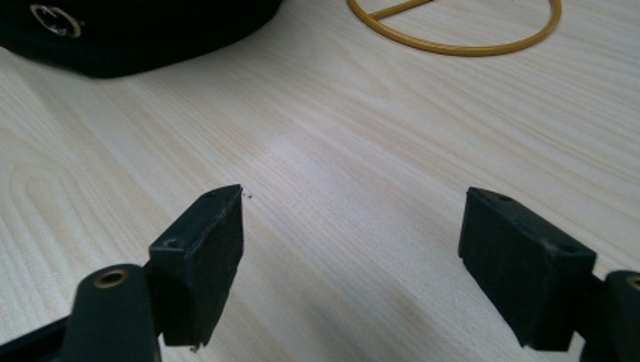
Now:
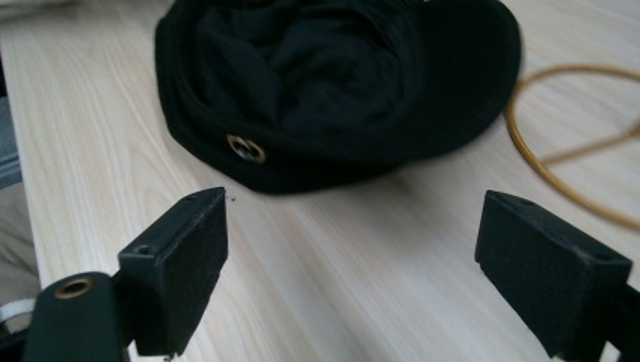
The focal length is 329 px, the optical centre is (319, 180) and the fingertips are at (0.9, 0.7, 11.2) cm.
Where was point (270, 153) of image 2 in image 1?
[84, 22]
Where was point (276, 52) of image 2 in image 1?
out of view
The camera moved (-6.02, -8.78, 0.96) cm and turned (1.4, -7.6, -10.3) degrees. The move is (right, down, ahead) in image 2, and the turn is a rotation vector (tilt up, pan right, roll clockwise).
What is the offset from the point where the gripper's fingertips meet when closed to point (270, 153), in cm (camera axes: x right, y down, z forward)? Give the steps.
Same point in image 1: (84, 22)
Lens distortion: small
Without the rotation = (84, 22) rotated by (-1.4, 7.6, 10.3) degrees = (174, 11)
Disparity in y = 11 − 153 = -142 px
Pixels from centre = 11 − 180 = -169 px
Depth = (focal length × move down − pixels from centre × move ahead) ÷ disparity = (329 × (-8.78) − (-169) × 0.96) ÷ (-142) = (-2888.62 − (-162.24)) ÷ (-142) = -2726.38 ÷ (-142) = 19.2 cm
Right of the camera = (x − centre x) × depth ÷ focal length = (270 − 319) × 19.2 ÷ 329 = -2.9 cm
Down from the camera = (y − centre y) × depth ÷ focal length = (153 − 180) × 19.2 ÷ 329 = -1.6 cm
Offset = (right, down, depth) − fingertips = (-2.9, -1.6, 19.2) − (0.9, 0.7, 11.2) = (-3.8, -2.3, 8.0) cm
Between the fingers? no
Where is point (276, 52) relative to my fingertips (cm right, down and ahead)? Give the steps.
Same point in image 1: out of view, so can't triangulate
Estimated depth ≈ 24.2 cm
Right of the camera = (x − centre x) × depth ÷ focal length = (276 − 319) × 24.2 ÷ 329 = -3.2 cm
Down from the camera = (y − centre y) × depth ÷ focal length = (52 − 180) × 24.2 ÷ 329 = -9.4 cm
Offset = (right, down, depth) − fingertips = (-3.2, -9.4, 24.2) − (0.9, 0.7, 11.2) = (-4.1, -10.1, 13.0) cm
Between the fingers? no
